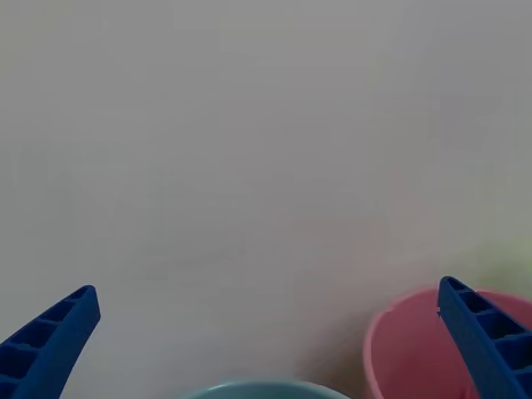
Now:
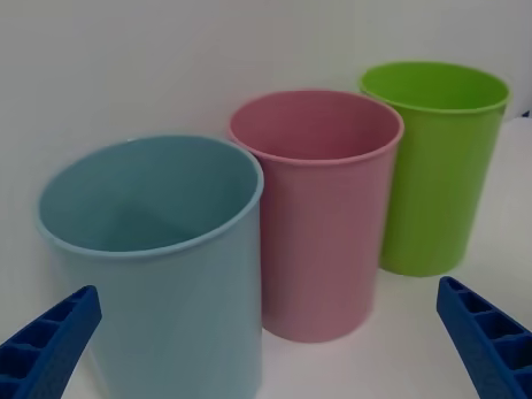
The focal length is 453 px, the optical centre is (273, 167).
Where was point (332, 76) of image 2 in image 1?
[482, 246]
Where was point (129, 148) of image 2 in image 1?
out of view
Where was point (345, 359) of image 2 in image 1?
out of view
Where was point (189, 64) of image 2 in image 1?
[302, 243]
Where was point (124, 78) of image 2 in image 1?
[212, 265]
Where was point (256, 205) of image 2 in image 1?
out of view
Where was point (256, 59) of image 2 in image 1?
[392, 230]
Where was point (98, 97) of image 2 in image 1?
[172, 290]
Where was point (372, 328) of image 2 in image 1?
out of view
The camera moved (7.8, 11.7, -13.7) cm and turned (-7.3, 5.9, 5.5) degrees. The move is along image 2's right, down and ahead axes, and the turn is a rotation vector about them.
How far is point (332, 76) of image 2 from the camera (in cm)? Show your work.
Match in image 1: (482, 246)
Lens distortion: small
Without the rotation = (482, 246) rotated by (7.3, -5.9, -5.5) degrees = (429, 168)
Parallax in x = 429 - 332 = 97 px
Pixels from centre = 429 - 273 = 156 px
Depth = (focal length * move right - pixels from centre * move ahead) / parallax = (453 * 7.8 - 156 * (-13.7)) / 97 = (3533.4 - (-2137.2)) / 97 = 5670.6 / 97 = 58.5 cm
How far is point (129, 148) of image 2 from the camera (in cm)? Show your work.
Match in image 1: out of view, so can't triangulate
Estimated depth: about 39.9 cm
